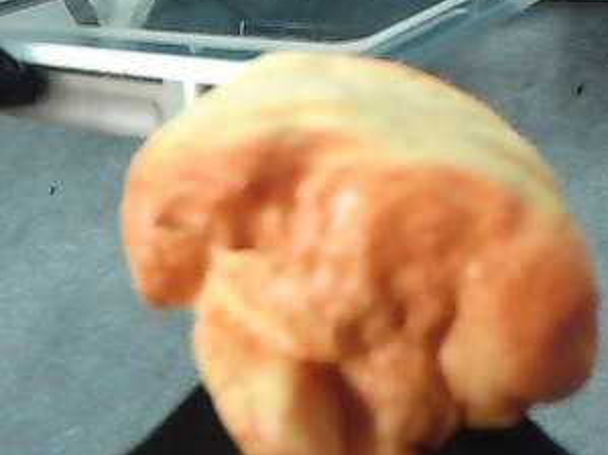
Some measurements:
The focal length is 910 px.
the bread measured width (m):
0.04
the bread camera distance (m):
0.08
